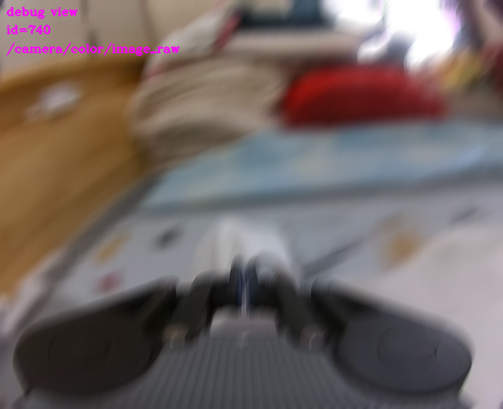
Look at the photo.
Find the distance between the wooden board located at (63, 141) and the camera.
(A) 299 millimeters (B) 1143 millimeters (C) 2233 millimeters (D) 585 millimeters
D
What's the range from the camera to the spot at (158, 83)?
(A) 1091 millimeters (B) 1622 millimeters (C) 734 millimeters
C
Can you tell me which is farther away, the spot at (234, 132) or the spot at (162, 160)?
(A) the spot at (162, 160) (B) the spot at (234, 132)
A
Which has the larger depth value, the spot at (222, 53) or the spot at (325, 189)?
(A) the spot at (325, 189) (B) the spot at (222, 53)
B
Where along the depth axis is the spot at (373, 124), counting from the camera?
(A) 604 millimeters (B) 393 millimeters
A
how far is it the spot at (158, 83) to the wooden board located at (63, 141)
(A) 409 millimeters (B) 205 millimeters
A
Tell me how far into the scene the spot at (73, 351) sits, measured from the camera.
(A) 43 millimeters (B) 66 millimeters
A
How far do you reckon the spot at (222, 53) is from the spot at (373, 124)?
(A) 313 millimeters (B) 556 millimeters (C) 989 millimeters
B
